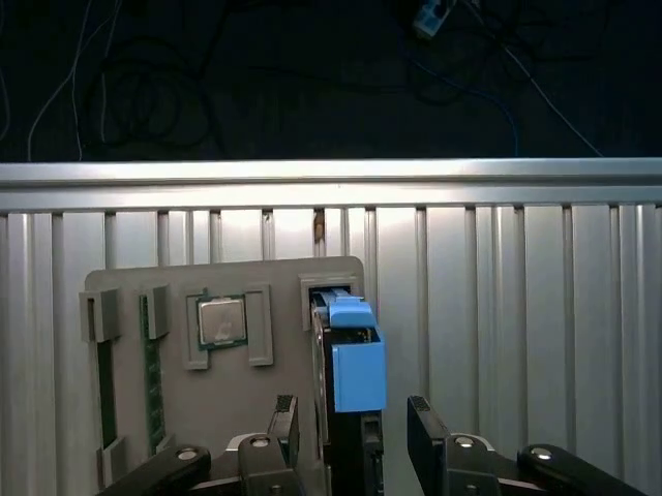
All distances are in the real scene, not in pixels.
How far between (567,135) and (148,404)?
1.27 metres

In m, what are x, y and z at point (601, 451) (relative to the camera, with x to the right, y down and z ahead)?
(0.218, 0.160, 0.326)

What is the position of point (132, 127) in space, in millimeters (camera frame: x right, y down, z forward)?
(-545, -346, 1115)

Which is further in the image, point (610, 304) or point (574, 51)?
point (574, 51)

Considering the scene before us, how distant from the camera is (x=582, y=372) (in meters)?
0.33

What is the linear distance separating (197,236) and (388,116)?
943 mm

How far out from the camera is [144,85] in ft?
3.66

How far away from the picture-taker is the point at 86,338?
278 millimetres

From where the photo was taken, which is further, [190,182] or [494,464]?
[190,182]

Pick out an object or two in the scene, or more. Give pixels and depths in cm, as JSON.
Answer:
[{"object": "disk", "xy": [351, 364], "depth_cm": 15.7}, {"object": "grey holder plate", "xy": [208, 414], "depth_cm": 30.4}, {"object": "memory stick", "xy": [153, 377], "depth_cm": 28.6}, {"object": "processor chip", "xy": [219, 323], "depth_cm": 29.5}]

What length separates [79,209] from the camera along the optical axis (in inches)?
12.16

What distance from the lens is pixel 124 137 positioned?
1.11 m

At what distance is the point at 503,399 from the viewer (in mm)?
323

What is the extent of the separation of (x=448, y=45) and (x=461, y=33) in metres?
0.05

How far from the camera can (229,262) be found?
0.31 meters

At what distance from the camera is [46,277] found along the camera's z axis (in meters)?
0.31

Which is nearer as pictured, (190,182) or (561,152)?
(190,182)

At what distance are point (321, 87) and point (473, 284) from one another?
953mm
